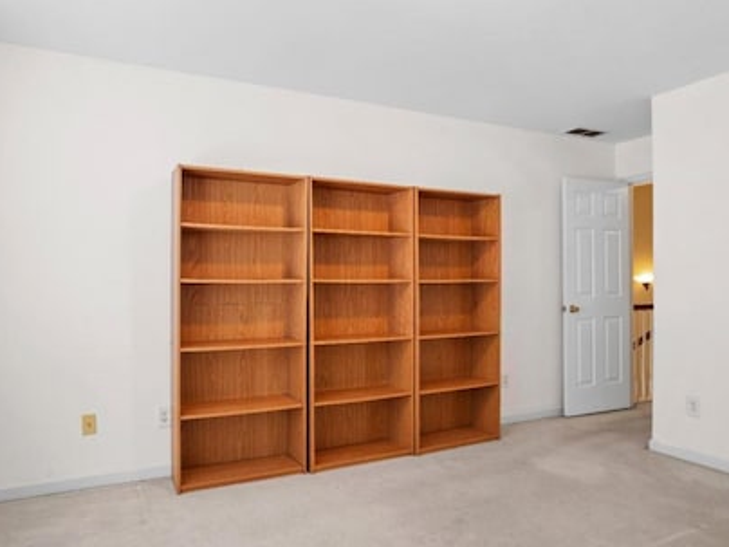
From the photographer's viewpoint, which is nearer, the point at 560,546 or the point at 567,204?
the point at 560,546

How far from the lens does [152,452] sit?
9.87 feet

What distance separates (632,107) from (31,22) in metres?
3.89

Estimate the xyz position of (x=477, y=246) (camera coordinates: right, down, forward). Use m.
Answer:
(0.86, -0.20, 4.05)

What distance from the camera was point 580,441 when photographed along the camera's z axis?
3.84 meters

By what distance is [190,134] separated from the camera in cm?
317

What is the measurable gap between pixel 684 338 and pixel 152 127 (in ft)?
12.1

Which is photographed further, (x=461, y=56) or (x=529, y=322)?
(x=529, y=322)

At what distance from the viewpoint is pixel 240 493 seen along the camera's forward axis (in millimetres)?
2810

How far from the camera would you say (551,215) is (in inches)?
181

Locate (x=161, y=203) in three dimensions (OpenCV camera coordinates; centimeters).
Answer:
(-122, -42, 306)

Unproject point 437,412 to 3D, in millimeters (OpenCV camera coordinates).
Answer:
(546, 1061, 3960)

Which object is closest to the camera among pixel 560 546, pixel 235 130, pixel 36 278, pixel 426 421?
pixel 560 546

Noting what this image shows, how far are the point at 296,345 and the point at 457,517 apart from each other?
1293 mm

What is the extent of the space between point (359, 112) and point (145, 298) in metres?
1.96

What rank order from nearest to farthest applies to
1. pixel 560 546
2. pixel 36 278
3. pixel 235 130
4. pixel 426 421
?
pixel 560 546
pixel 36 278
pixel 235 130
pixel 426 421

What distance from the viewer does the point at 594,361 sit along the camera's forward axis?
4658 mm

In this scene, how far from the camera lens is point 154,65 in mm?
3060

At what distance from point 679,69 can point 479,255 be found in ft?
5.56

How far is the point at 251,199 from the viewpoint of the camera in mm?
3254

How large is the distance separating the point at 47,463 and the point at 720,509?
356 centimetres

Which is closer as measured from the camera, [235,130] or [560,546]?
[560,546]

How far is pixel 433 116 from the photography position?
4.07m
